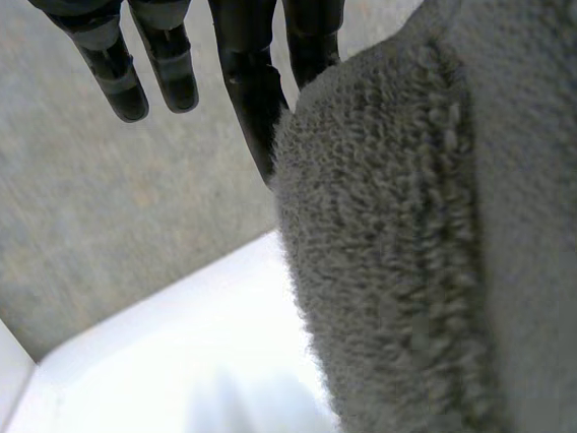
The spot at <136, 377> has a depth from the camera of 451 mm.
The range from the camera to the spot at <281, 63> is 655 mm.
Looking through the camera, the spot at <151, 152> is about 613 mm away.
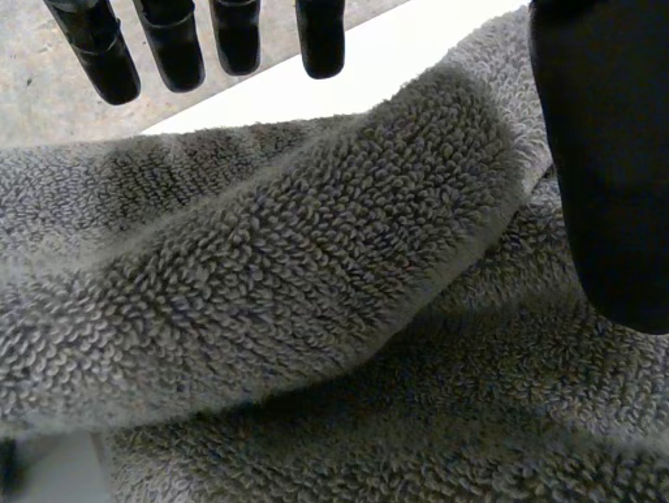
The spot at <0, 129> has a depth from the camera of 553 mm.
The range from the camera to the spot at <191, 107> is 620 mm.
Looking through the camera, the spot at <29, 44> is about 535 mm away.
